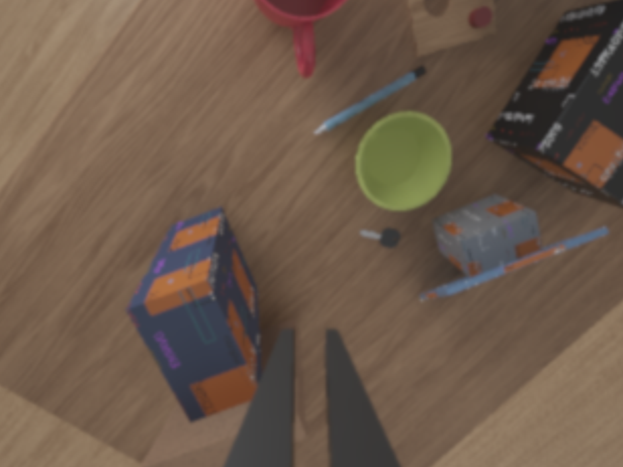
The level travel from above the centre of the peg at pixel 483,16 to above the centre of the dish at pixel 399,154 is 14.7 cm.
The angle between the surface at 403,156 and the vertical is 90 deg.
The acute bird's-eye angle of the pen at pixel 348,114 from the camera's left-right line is 29 deg.
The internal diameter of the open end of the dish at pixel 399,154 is 8.7 cm.
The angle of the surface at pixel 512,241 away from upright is 90 deg.
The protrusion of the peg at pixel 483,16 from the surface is 1.2 cm.
